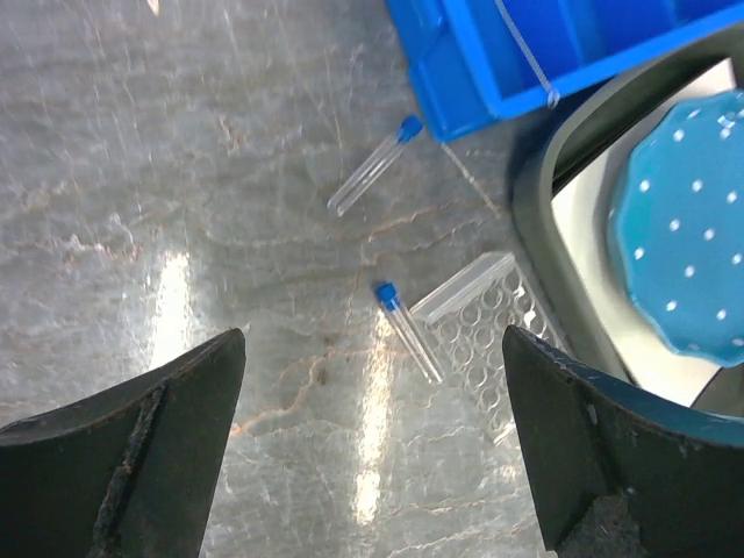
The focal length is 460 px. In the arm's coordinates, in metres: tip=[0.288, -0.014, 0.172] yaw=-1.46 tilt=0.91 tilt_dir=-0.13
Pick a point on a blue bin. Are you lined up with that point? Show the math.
Blue bin: at (473, 80)
Where the gripper would land if lowered straight down: (307, 307)
Gap right in the image ≈ 0.078 m
Gap up in the image ≈ 0.125 m
Image right, in the arm's axes = (cos(yaw), sin(yaw)) = (cos(-1.46), sin(-1.46)) = (0.111, -0.994)
Image up, in the arm's axes = (-sin(yaw), cos(yaw)) = (0.994, 0.111)
Move = gap right × image right + gap up × image up = 0.078 × (0.111, -0.994) + 0.125 × (0.994, 0.111) = (0.133, -0.064) m
New position = tip + move = (0.288, -0.014) + (0.133, -0.064) = (0.421, -0.078) m
Distance to move = √(0.133² + (-0.064)²) = 0.148 m
Lined up (within 0.02 m)? 0.148 ≥ 0.02, so no
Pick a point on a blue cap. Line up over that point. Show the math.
Blue cap: at (409, 128)
Where the gripper would land if lowered straight down: (307, 307)
Gap right in the image ≈ 0.069 m
Gap up in the image ≈ 0.121 m
Image right, in the arm's axes = (cos(yaw), sin(yaw)) = (cos(-1.46), sin(-1.46)) = (0.111, -0.994)
Image up, in the arm's axes = (-sin(yaw), cos(yaw)) = (0.994, 0.111)
Move = gap right × image right + gap up × image up = 0.069 × (0.111, -0.994) + 0.121 × (0.994, 0.111) = (0.128, -0.055) m
New position = tip + move = (0.288, -0.014) + (0.128, -0.055) = (0.416, -0.069) m
Distance to move = √(0.128² + (-0.055)²) = 0.139 m
Lined up to begin with (within 0.02 m)? 0.139 ≥ 0.02, so no
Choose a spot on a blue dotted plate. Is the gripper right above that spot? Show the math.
Blue dotted plate: at (675, 227)
Where the gripper would land if lowered straight down: (307, 307)
Gap right in the image ≈ 0.264 m
Gap up in the image ≈ 0.056 m
Image right, in the arm's axes = (cos(yaw), sin(yaw)) = (cos(-1.46), sin(-1.46)) = (0.111, -0.994)
Image up, in the arm's axes = (-sin(yaw), cos(yaw)) = (0.994, 0.111)
Move = gap right × image right + gap up × image up = 0.264 × (0.111, -0.994) + 0.056 × (0.994, 0.111) = (0.085, -0.256) m
New position = tip + move = (0.288, -0.014) + (0.085, -0.256) = (0.373, -0.270) m
Distance to move = √(0.085² + (-0.256)²) = 0.270 m
Lined up (within 0.02 m)? 0.270 ≥ 0.02, so no
